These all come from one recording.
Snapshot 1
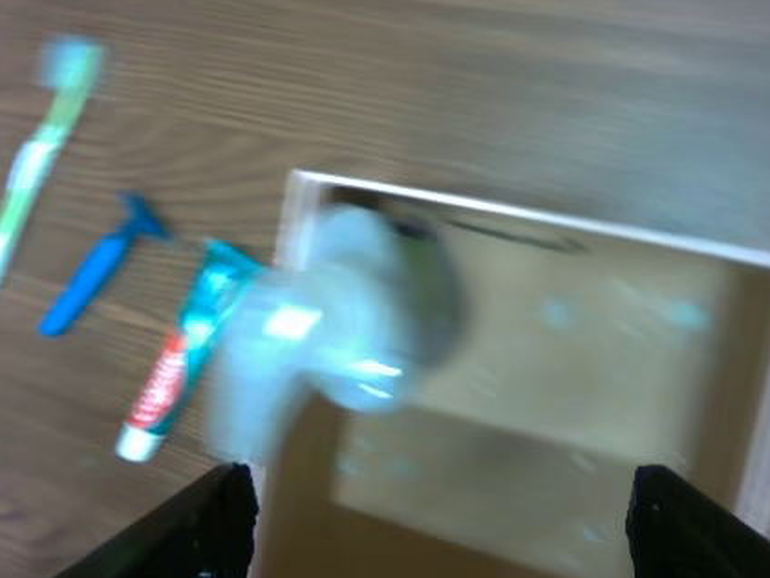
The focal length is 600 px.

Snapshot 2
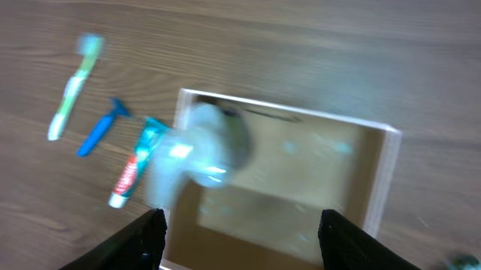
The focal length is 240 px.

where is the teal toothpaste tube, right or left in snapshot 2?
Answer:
left
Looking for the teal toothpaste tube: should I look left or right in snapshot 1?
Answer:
left
